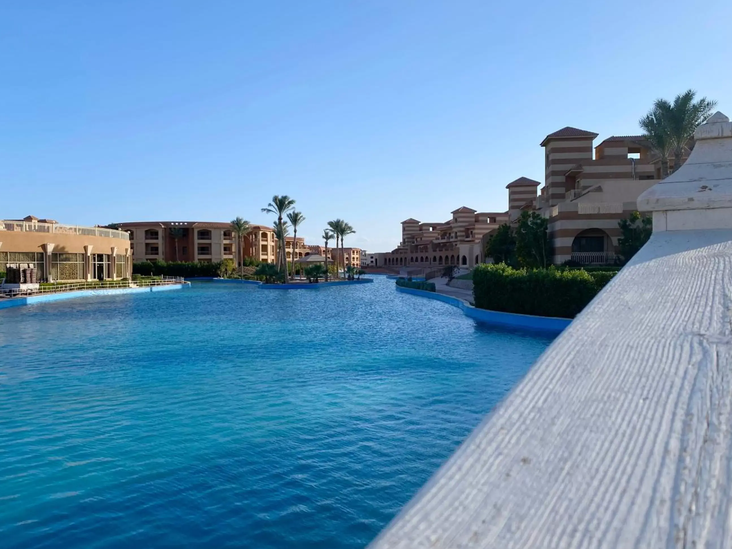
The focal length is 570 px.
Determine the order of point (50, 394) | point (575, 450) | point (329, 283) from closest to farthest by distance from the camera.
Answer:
1. point (575, 450)
2. point (50, 394)
3. point (329, 283)

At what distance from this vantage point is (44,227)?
44.0 metres

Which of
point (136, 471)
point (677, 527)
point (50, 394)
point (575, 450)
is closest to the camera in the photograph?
point (677, 527)

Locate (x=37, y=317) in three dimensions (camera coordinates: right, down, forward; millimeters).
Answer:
(-14261, 1871, 24497)

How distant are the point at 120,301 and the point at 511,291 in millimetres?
23819

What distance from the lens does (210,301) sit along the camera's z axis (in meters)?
35.1

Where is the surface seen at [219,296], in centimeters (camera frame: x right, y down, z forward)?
(-1043, 157, 4054)

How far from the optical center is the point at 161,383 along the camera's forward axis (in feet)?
38.7

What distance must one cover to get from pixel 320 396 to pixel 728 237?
29.7 ft

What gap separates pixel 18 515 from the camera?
5.92m

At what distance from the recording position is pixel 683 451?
1141 mm

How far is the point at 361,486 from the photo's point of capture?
21.8ft

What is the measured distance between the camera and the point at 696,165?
8.49ft

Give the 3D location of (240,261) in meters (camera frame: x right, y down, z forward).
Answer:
(-17.21, -1.74, 78.09)

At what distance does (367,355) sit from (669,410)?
14046mm

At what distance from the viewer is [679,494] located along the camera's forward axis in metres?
1.05

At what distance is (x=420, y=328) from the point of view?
2142 cm

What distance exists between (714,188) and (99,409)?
9876 mm

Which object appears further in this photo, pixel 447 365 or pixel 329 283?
pixel 329 283

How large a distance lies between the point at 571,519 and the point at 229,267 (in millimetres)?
71573

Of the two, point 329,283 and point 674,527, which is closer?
point 674,527

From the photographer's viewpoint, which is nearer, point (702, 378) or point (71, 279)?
point (702, 378)

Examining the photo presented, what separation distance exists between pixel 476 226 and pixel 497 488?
78.8 m
